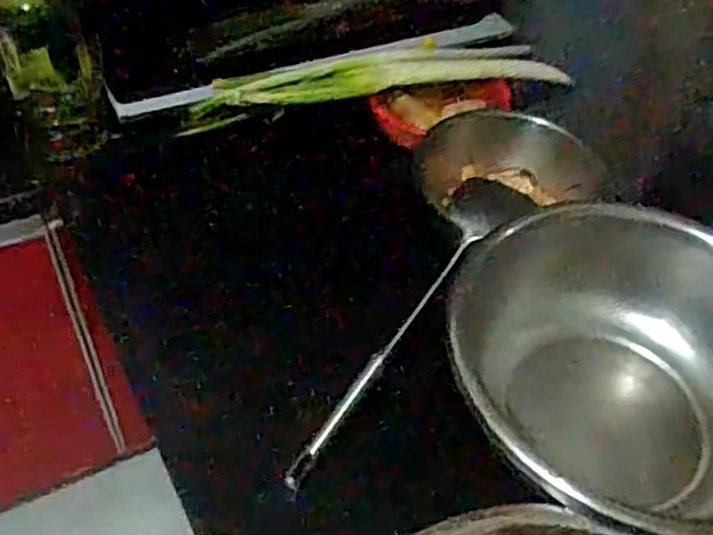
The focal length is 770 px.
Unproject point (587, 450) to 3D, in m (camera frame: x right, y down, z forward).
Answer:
(0.236, 0.187, 0.774)

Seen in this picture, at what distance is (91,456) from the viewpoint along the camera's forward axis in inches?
52.60

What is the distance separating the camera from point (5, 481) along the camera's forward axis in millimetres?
1276

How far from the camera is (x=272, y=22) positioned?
0.893 metres

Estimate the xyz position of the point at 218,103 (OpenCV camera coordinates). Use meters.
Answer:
(-0.156, -0.186, 0.873)

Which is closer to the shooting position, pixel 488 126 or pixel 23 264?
pixel 488 126

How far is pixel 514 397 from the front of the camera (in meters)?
0.720

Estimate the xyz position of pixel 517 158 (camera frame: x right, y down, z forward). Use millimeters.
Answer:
(186, -126, 880)

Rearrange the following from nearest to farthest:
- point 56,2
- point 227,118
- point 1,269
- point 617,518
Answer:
point 617,518
point 56,2
point 227,118
point 1,269

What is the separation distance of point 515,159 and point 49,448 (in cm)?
92.8

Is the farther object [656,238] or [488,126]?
[488,126]

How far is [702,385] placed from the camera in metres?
0.705

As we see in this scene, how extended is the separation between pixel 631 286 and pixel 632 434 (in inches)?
5.75

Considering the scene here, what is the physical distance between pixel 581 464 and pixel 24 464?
3.102 ft

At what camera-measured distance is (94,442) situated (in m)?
1.341

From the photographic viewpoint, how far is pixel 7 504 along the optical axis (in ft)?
4.198

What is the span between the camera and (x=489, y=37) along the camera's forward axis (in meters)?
0.934

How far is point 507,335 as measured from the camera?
723mm

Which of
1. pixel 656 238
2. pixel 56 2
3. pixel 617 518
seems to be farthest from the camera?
pixel 56 2

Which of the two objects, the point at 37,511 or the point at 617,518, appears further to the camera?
the point at 37,511

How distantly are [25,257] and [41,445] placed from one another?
12.53 inches

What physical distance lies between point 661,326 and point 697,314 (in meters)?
0.038

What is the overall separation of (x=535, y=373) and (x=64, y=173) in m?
0.563
